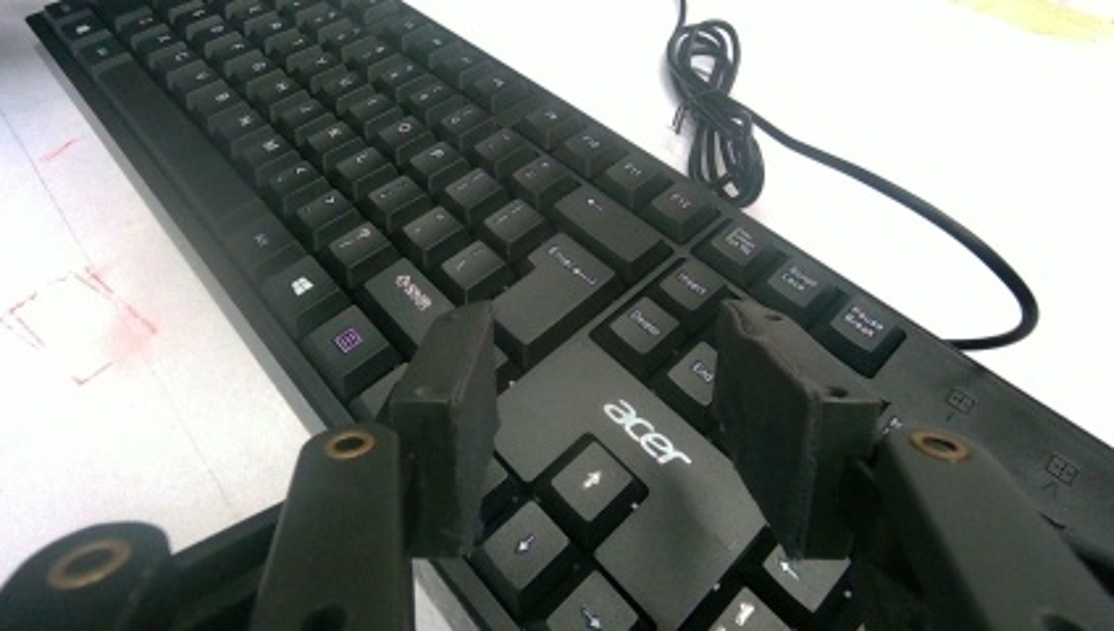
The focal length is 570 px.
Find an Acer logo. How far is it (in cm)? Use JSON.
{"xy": [621, 411], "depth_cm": 13.6}
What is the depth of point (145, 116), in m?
0.20
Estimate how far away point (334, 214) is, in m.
0.17
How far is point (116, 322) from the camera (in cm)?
17.0
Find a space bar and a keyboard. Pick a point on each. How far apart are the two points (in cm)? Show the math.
Space bar: at (219, 193), depth: about 17.7 cm
Keyboard: at (387, 187), depth: about 17.5 cm
Gap in the image plane: about 5.4 cm
Depth gap = 17.7 - 17.5 = 0.2 cm
Straight-line distance = sqrt(gap in the image plane^2 + depth gap^2) = sqrt(5.4^2 + 0.2^2) = 5.4 cm
